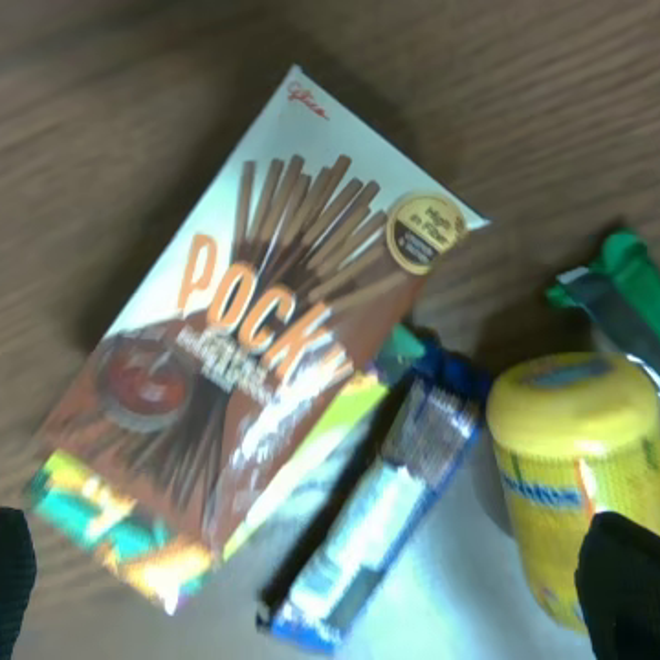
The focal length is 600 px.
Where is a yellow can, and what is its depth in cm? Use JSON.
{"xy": [574, 409], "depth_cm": 19.2}
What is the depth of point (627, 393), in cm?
19.3
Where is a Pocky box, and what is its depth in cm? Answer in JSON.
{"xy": [281, 286], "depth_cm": 18.3}
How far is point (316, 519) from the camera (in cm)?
26.0
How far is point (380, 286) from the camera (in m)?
0.182
